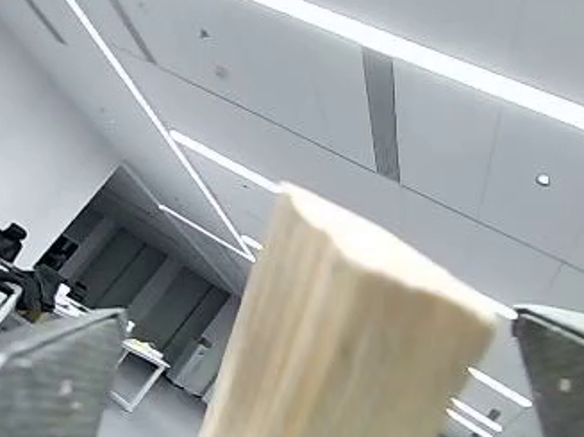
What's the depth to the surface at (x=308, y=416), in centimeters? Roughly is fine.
9cm.

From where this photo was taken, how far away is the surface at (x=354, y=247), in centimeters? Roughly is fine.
9cm.

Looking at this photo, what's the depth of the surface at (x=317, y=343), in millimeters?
88mm.

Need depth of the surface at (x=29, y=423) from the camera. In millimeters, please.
78mm.

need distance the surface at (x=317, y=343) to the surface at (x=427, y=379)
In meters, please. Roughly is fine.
0.02m.

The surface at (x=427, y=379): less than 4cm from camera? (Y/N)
N.

